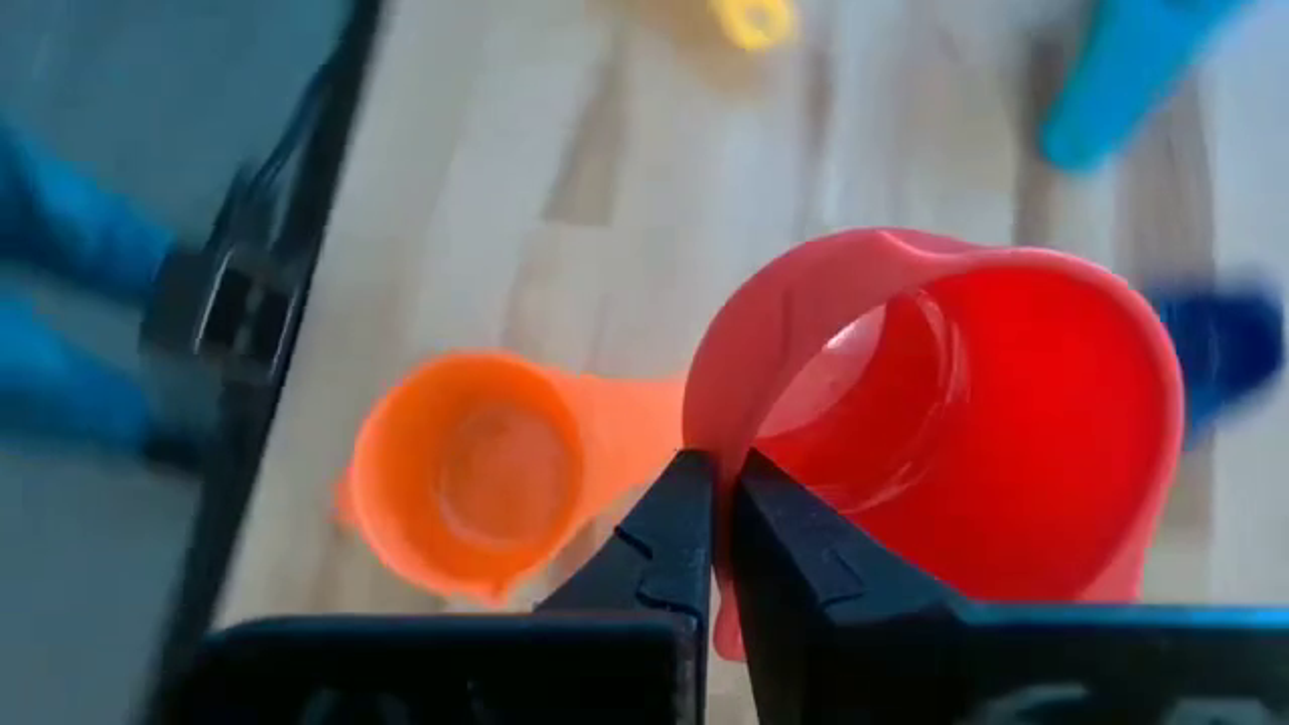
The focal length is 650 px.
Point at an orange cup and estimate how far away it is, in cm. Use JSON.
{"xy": [508, 444], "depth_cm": 27.7}
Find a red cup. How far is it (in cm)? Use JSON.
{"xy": [941, 371], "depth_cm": 14.6}
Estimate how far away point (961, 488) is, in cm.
14.0
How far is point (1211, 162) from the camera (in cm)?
30.3
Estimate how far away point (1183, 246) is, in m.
0.295
